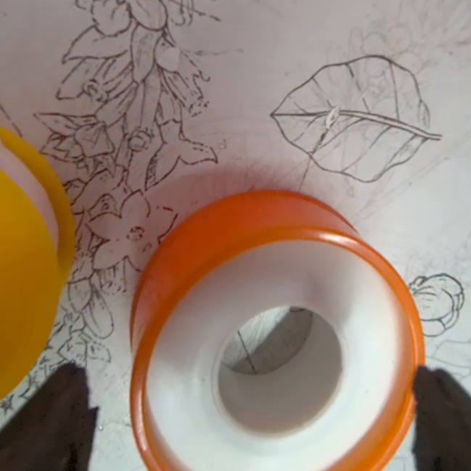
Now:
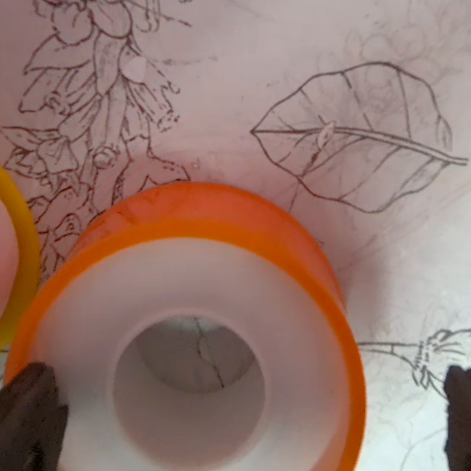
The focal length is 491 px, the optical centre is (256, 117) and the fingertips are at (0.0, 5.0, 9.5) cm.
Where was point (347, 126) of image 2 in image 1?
[349, 109]
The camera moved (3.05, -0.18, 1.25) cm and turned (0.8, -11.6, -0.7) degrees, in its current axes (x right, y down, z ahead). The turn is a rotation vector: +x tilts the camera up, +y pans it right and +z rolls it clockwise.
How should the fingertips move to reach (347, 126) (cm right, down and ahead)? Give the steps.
Match in image 1: (349, 109)
Lens distortion: small
Corrected for the turn = (349, 109) rotated by (-0.8, 11.6, 0.7) degrees = (458, 117)
Shift in x = 458 − 347 = 111 px
Pixels from centre = 458 − 256 = 202 px
Depth = (focal length × move right − pixels from centre × move ahead) / shift = (491 × 3.05 − 202 × 1.25) / 111 = (1497.55 − 252.5) / 111 = 1245.05 / 111 = 11.2 cm
Right of the camera = (x − centre x) × depth / focal length = (347 − 256) × 11.2 / 491 = 2.1 cm
Down from the camera = (y − centre y) × depth / focal length = (126 − 117) × 11.2 / 491 = 0.2 cm
From the fingertips = (right, down, depth) − fingertips = (2.1, 0.2, 11.2) − (0.0, 5.0, 9.5) = (2.1, -4.8, 1.7) cm
Between the fingers? no
